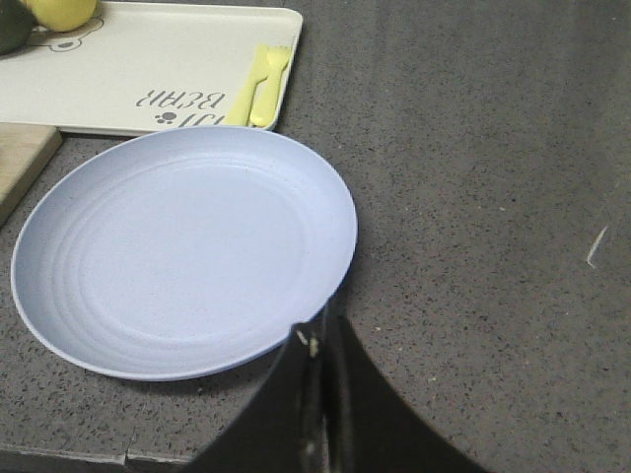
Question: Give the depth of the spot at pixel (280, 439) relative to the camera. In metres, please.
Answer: 0.068 metres

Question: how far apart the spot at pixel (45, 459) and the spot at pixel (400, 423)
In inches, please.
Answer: 10.3 inches

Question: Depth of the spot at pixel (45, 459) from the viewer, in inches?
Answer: 10.3 inches

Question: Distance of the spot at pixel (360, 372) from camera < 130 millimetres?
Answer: Yes

